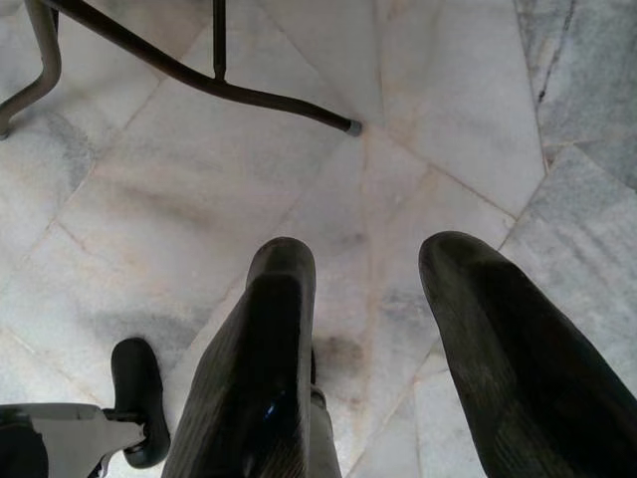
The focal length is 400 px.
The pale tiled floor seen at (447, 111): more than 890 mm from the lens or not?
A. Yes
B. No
B
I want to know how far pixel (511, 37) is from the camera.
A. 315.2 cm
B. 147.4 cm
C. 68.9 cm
C
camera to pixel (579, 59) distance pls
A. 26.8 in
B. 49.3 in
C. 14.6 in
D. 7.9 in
A
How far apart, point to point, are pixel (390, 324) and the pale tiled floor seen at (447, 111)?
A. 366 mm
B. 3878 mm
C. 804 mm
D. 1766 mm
A
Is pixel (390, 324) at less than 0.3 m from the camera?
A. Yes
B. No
B
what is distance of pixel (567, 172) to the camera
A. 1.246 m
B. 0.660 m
B
